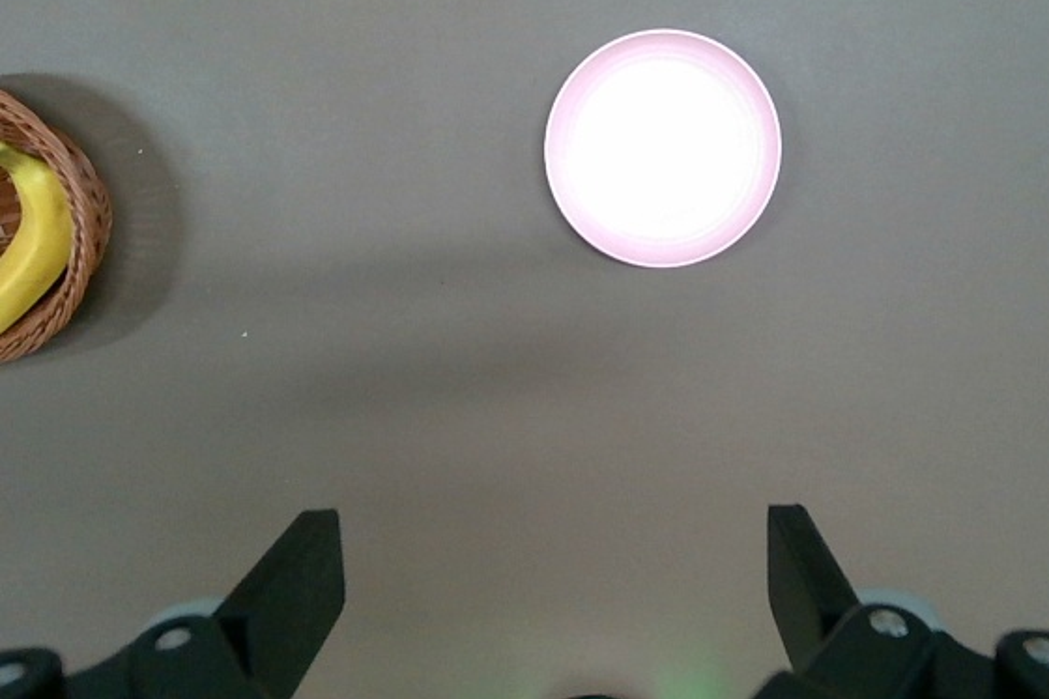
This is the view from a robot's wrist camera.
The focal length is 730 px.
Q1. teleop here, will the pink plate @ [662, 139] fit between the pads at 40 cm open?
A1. Yes

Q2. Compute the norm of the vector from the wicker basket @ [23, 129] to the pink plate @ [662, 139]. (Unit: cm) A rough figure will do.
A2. That's roughly 51 cm.

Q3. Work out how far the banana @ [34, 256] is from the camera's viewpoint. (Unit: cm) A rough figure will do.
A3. Estimated at 59 cm.

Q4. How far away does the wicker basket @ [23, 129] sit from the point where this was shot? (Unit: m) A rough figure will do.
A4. Close to 0.56 m.

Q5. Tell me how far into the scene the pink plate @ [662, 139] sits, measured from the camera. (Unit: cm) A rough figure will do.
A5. That's 62 cm.

